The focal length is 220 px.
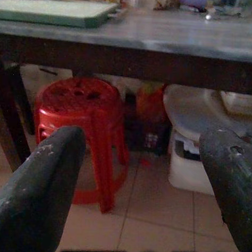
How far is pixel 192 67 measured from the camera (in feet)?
1.350

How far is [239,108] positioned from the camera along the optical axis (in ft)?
3.045

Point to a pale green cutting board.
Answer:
[37,10]

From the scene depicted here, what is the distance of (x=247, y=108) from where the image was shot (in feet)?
2.989

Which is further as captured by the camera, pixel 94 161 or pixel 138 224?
pixel 138 224

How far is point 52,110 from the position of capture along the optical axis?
652 millimetres

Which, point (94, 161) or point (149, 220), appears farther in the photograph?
point (149, 220)

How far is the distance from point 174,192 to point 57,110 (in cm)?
61.7

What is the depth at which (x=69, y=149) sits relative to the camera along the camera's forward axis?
0.260 ft

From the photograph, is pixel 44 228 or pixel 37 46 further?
pixel 37 46

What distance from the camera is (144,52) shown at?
0.412m

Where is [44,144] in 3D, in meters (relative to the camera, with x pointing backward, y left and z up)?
(-0.076, 0.028, -0.006)

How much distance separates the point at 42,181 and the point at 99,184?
73.4 cm

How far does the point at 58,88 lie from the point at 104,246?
0.586 metres

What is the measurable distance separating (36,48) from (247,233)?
1.649 ft

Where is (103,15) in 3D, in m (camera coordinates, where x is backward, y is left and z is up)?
(-0.472, 0.048, 0.240)

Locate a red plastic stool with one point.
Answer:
(83, 126)

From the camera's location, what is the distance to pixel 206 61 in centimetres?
39.4

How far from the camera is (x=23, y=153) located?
779 millimetres
